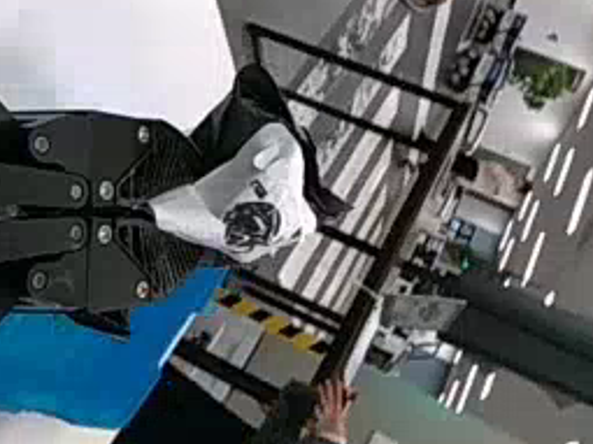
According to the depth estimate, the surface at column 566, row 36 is 26.2ft from the camera.
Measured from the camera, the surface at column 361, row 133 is 14.0ft away.
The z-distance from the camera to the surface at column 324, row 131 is 11.2ft.
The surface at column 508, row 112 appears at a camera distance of 27.8ft.
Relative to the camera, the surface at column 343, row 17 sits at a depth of 9.4ft.
